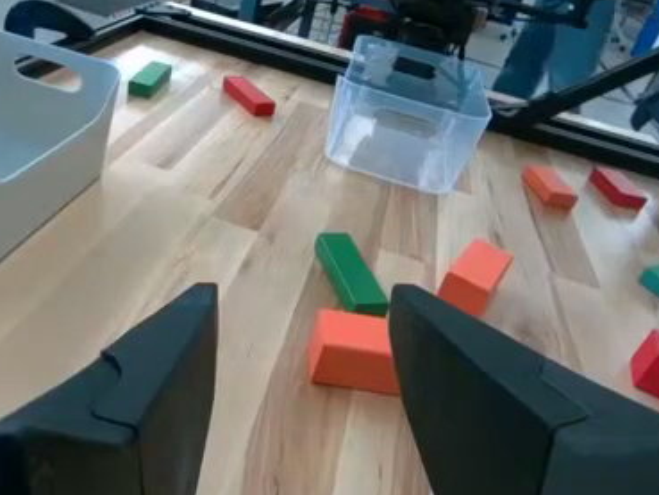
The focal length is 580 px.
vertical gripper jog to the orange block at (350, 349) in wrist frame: 0.11 meters down
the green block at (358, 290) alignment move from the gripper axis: 0.05 meters right / 0.11 meters down
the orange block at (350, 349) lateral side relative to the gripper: right
